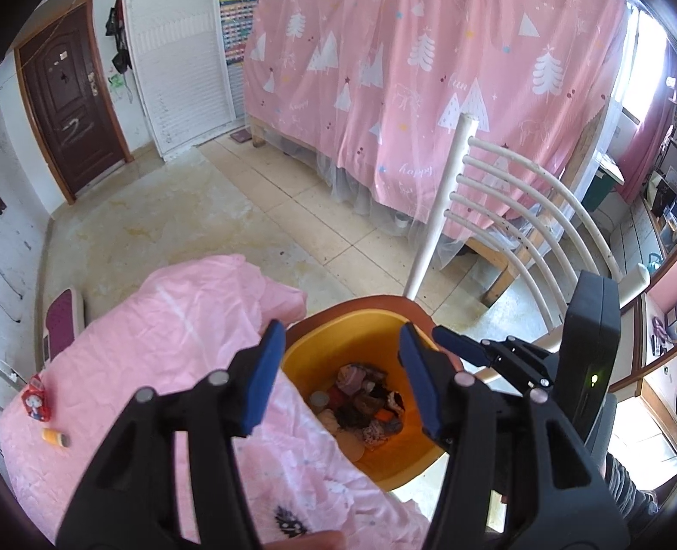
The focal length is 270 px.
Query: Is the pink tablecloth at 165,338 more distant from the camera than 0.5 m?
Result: no
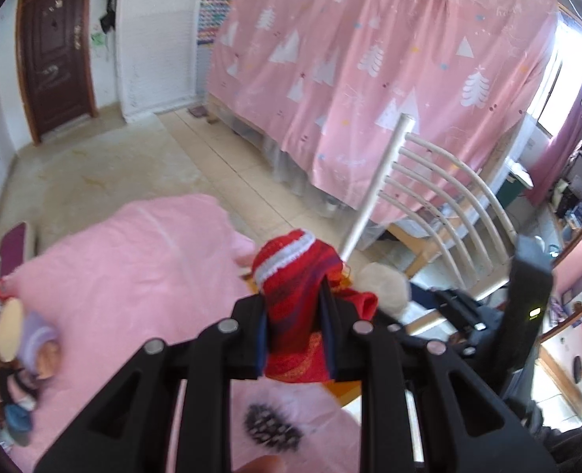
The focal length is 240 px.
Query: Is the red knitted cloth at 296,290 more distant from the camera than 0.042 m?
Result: yes
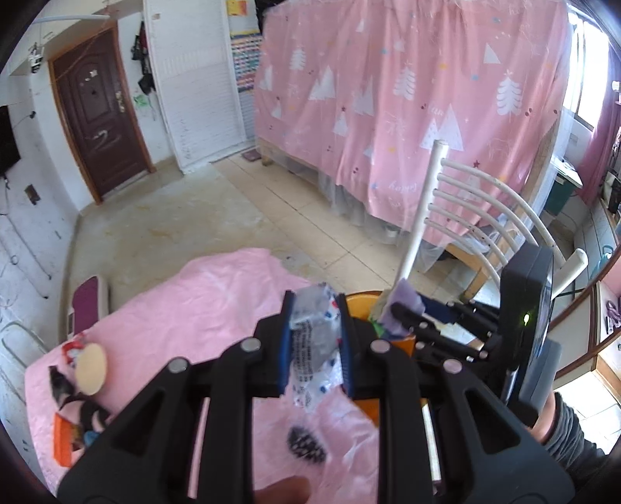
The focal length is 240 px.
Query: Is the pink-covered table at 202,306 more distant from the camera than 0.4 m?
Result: no
